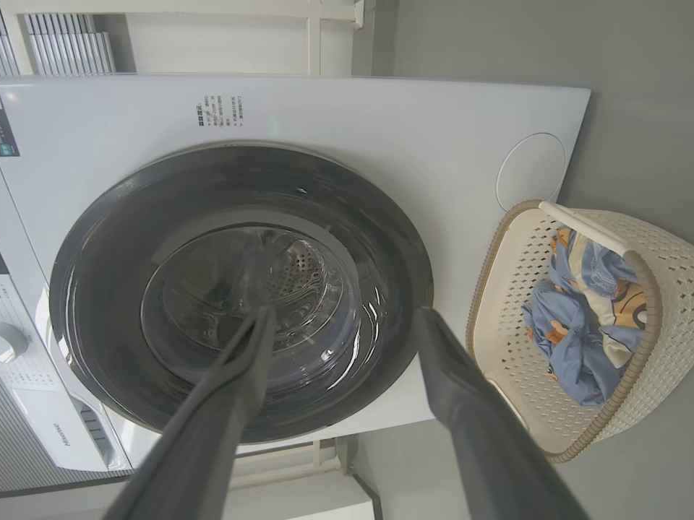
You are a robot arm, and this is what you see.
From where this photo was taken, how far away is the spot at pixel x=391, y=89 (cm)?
approximately 41.6 centimetres
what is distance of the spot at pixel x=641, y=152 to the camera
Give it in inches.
approximately 17.5 inches
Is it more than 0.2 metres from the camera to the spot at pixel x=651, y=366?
yes
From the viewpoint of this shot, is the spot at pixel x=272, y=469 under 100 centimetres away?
no
